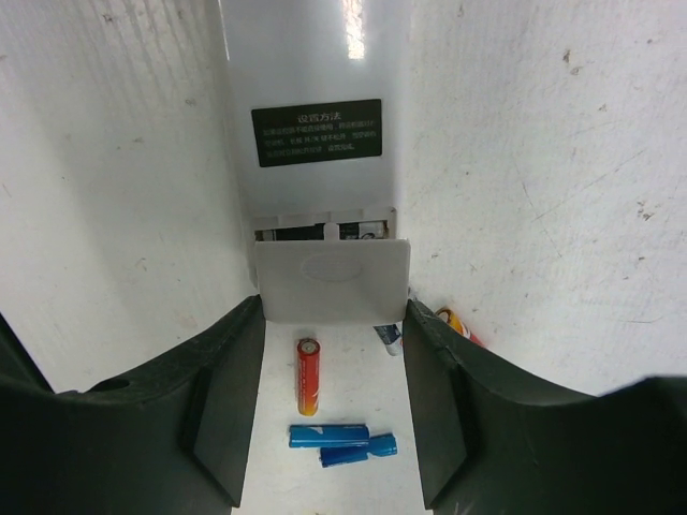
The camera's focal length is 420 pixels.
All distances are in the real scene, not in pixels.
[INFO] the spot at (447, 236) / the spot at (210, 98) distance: 10.1 cm.
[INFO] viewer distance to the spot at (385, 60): 11.4 cm.
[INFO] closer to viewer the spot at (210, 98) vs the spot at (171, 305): The spot at (210, 98).
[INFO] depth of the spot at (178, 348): 9.7 cm.
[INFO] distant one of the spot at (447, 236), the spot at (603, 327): The spot at (603, 327).
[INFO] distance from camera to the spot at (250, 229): 13.6 cm.
